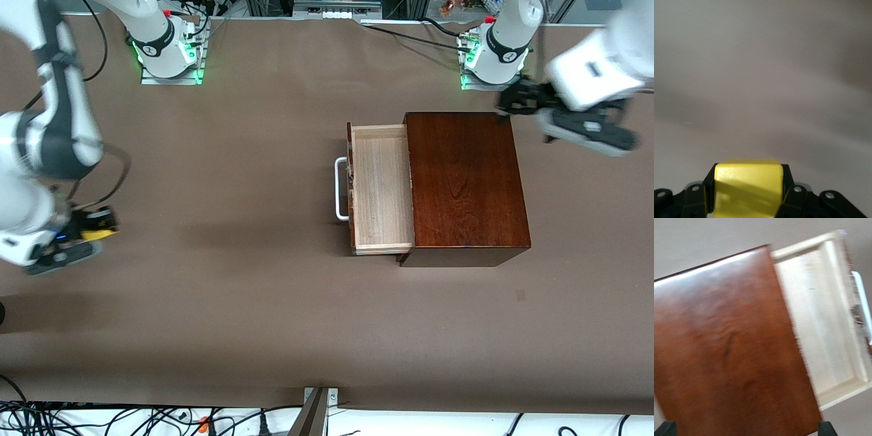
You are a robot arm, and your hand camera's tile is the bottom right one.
(1) How far away along the pointing direction is the box at (718, 359) from the gripper fingertips, in cm?
Solution: 23.2
(2) How far does the box at (718, 359) sit to either side of the jaws, in cm? Positive means left.
Solution: +6.3
